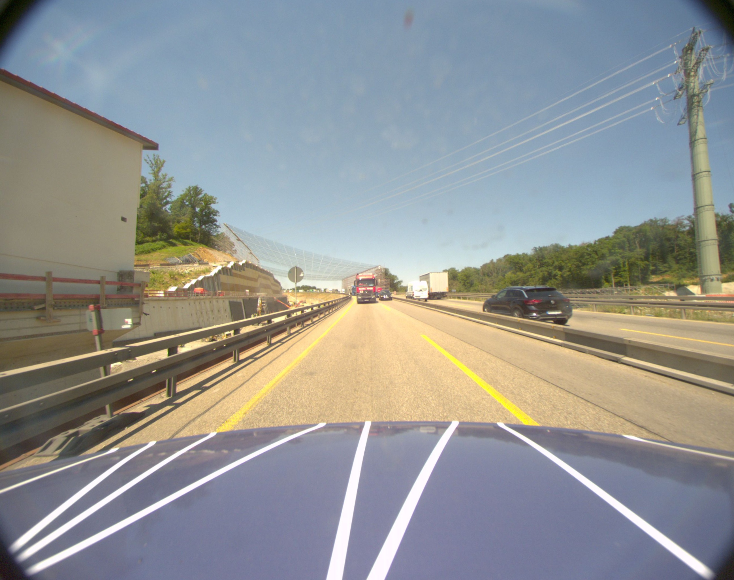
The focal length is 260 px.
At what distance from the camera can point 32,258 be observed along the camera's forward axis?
783cm

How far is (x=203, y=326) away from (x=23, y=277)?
53924 mm

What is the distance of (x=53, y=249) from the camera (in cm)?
839

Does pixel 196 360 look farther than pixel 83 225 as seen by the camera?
No

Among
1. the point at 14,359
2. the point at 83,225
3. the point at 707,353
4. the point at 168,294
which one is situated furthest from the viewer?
the point at 168,294

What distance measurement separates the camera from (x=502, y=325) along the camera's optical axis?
9.30m

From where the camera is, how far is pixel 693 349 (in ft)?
20.1

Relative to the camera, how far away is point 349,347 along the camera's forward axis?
7.83 meters

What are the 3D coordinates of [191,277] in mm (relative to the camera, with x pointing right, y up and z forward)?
(-43668, 3820, 63579)

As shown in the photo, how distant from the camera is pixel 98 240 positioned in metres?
9.83

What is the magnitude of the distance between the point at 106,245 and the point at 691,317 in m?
23.9

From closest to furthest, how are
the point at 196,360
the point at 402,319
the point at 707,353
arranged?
the point at 196,360, the point at 707,353, the point at 402,319

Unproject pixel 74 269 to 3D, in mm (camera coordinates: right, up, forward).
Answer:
(-10265, 805, 9000)

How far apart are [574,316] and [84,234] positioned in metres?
16.9

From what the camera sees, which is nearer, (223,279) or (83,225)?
(83,225)

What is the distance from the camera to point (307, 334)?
34.1ft

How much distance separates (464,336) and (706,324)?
8.95m

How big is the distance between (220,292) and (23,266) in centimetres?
6743

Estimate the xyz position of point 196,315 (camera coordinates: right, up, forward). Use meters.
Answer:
(-34.98, -4.61, 52.39)

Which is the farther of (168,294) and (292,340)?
(168,294)

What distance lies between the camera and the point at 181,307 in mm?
47511

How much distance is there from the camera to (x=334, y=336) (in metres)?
9.79

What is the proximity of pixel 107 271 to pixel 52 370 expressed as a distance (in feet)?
12.3
